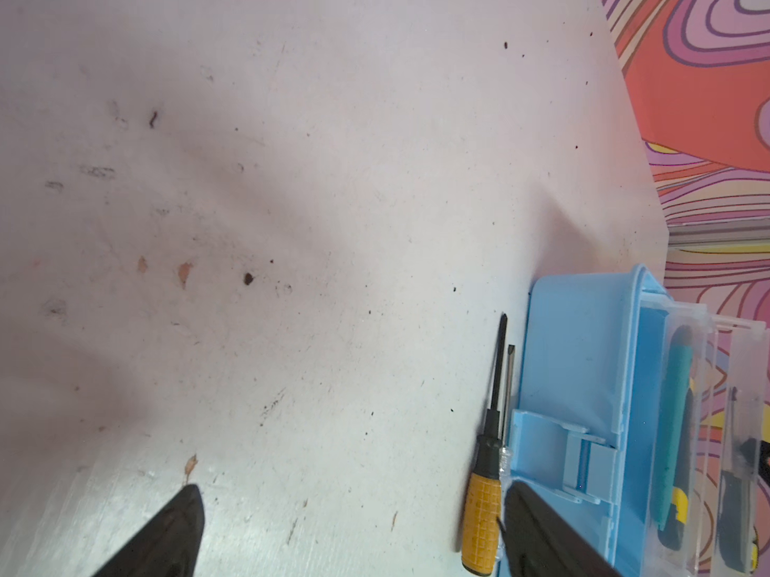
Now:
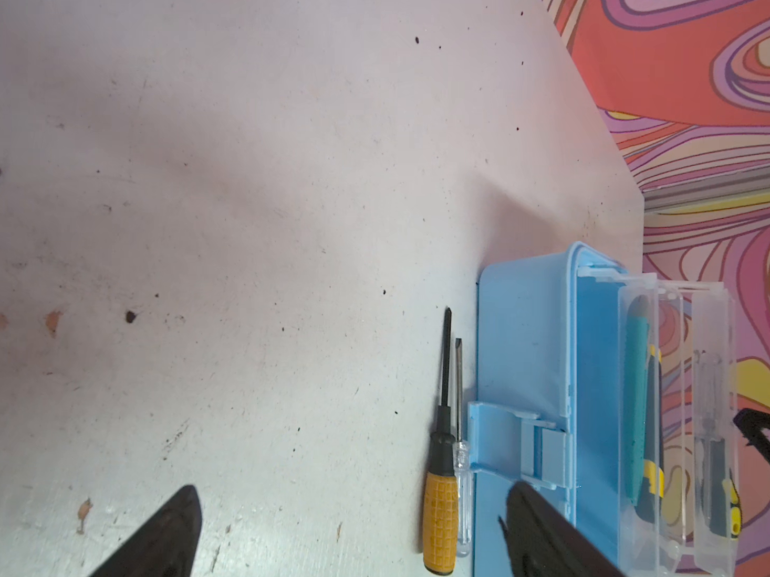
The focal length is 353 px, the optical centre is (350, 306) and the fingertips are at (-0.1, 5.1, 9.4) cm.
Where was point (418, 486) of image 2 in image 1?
[462, 486]
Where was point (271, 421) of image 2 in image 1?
[351, 402]
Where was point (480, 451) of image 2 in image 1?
[519, 459]
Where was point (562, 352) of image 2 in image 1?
[620, 370]
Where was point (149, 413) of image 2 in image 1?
[253, 377]
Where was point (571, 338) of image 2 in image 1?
[630, 357]
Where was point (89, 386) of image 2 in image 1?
[207, 342]
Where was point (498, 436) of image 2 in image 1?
[541, 446]
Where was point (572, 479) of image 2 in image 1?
[618, 496]
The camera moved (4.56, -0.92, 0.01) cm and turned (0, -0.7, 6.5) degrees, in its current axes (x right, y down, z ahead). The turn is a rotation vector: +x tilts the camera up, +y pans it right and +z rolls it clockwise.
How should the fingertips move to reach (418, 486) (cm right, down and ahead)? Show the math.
Same point in image 1: (462, 486)
Lens distortion: small
Without the rotation = (462, 486) rotated by (0, 0.7, -6.5) degrees = (487, 473)
Shift in x = 487 - 418 = 69 px
Pixels from centre = 487 - 350 = 137 px
Depth = (focal length · move right - pixels from centre · move ahead) / shift = (353 · 4.56 - 137 · 0.01) / 69 = (1609.68 - 1.37) / 69 = 1608.31 / 69 = 23.3 cm
Right of the camera ≈ 4.5 cm
Down from the camera ≈ 11.1 cm
From the fingertips = (right, down, depth) - fingertips = (4.5, 11.1, 23.3) - (-0.1, 5.1, 9.4) = (4.6, 6.0, 13.9) cm
Between the fingers? no
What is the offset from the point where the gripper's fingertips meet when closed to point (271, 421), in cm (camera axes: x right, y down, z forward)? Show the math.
Same point in image 1: (351, 402)
Lens distortion: small
Without the rotation = (351, 402) rotated by (0, 0.7, -6.5) degrees = (366, 401)
Shift in x = 366 - 271 = 95 px
Pixels from centre = 366 - 350 = 16 px
Depth = (focal length · move right - pixels from centre · move ahead) / shift = (353 · 4.56 - 16 · 0.01) / 95 = (1609.68 - 0.16) / 95 = 1609.52 / 95 = 16.9 cm
Right of the camera ≈ -3.8 cm
Down from the camera ≈ 5.2 cm
From the fingertips = (right, down, depth) - fingertips = (-3.8, 5.2, 16.9) - (-0.1, 5.1, 9.4) = (-3.7, 0.1, 7.5) cm
Between the fingers? no
